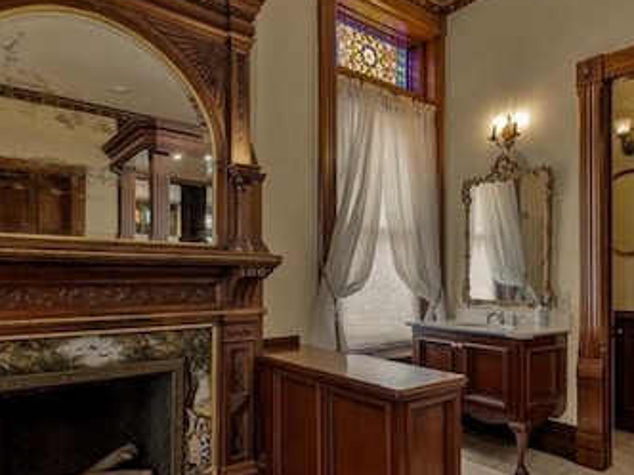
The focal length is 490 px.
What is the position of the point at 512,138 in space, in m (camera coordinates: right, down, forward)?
(1.45, -0.71, 3.70)

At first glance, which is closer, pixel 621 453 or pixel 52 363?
pixel 52 363

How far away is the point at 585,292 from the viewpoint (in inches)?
125

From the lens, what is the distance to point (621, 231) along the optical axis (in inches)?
159

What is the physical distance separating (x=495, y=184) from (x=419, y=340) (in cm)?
134

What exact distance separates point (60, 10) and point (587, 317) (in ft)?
11.2

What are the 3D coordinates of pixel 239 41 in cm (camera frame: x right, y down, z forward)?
(-43, -108, 294)

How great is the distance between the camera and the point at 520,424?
2914mm

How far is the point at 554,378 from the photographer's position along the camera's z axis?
315cm

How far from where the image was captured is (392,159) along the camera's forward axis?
3.90 metres

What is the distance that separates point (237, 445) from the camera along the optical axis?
2.64m

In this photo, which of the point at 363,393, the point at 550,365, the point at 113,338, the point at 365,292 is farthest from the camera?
the point at 365,292

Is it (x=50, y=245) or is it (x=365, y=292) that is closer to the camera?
(x=50, y=245)

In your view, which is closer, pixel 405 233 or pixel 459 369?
pixel 459 369

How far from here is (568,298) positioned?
330 cm

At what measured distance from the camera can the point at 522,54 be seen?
12.3ft

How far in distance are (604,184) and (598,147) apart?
0.79ft

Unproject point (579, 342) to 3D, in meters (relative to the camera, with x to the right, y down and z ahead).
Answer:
(1.75, 0.71, 3.17)

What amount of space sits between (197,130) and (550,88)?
246 centimetres

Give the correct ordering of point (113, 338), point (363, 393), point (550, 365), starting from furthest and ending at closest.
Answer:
1. point (550, 365)
2. point (113, 338)
3. point (363, 393)

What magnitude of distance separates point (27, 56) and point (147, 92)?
526 millimetres

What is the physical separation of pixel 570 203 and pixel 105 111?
2.90 m

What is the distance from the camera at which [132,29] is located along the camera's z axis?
262cm
